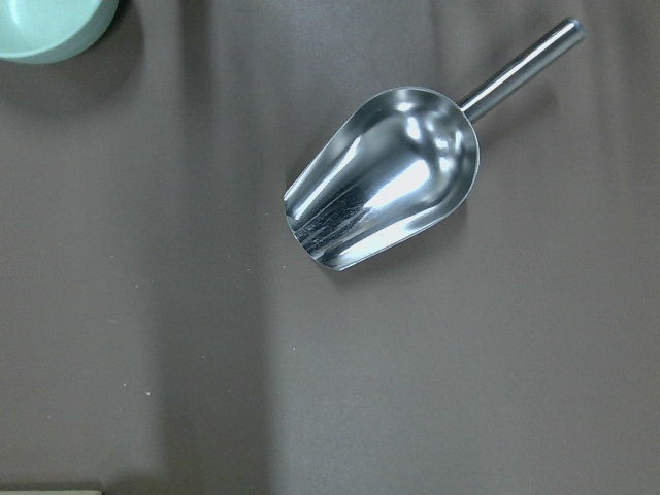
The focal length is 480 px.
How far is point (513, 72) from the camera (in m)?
0.321
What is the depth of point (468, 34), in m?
0.366
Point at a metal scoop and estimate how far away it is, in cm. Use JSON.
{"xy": [397, 169], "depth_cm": 34.5}
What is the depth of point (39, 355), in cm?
36.7
